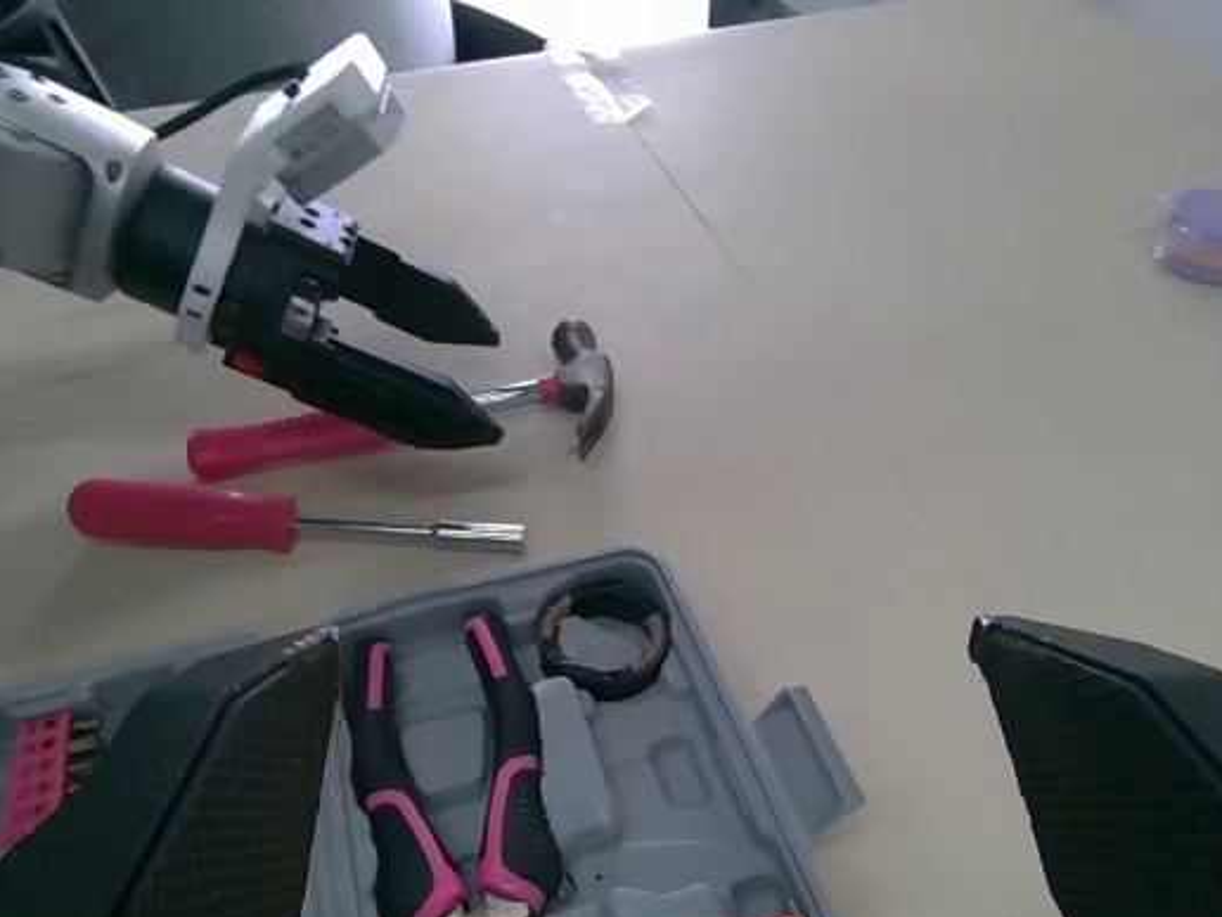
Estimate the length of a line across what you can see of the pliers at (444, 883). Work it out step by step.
True size ≈ 5.0 cm
Edges: (375, 895), (562, 865)
Apparent size = sqrt((562 - 375)^2 + (895 - 865)^2) = 189 px
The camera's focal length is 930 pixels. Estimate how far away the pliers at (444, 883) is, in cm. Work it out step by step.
Depth = focal length * true size / apparent size = 930 * 5.0 / 189 = 24.6 cm
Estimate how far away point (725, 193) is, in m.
0.564
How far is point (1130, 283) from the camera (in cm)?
48.4
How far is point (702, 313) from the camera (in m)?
0.480
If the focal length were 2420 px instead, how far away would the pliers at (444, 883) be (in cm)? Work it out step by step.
Depth = focal length * true size / apparent size = 2420 * 5.0 / 189 = 64.0 cm
